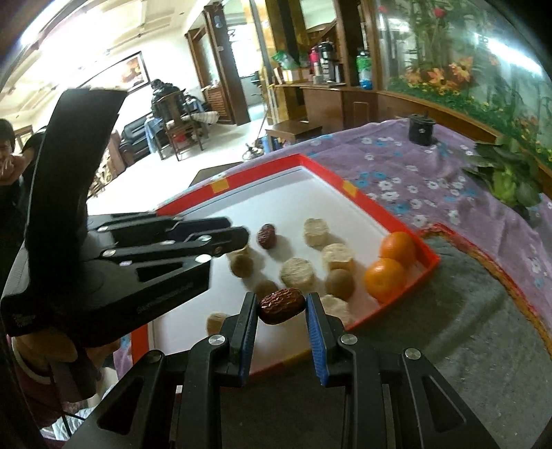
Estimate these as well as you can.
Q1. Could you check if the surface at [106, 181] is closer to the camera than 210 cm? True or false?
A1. false

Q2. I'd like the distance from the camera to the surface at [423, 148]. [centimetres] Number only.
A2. 34.4

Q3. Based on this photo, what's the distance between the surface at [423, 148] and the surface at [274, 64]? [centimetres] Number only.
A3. 185.1

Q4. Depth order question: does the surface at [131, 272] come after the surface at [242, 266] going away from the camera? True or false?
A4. false

